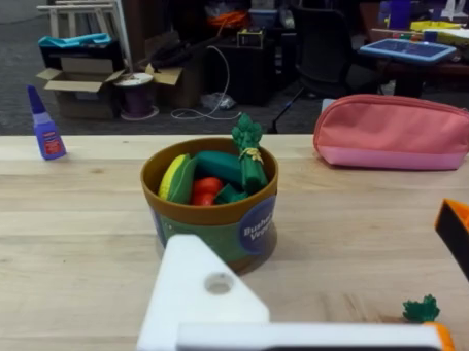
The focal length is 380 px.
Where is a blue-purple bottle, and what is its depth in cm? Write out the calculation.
Location: (44, 126)
Endpoints: (35, 88), (55, 158)
Span in the image = sqrt((55 - 35)^2 + (158 - 88)^2) = 73 px
Actual span: about 10.9 cm
Distance = focal length * actual span / span in the image = 380 * 10.9 / 73 = 56.7 cm
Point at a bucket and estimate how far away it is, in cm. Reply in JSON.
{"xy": [213, 210], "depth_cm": 33.7}
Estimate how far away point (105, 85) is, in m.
2.888
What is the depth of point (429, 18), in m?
2.291
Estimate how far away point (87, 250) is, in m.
0.424
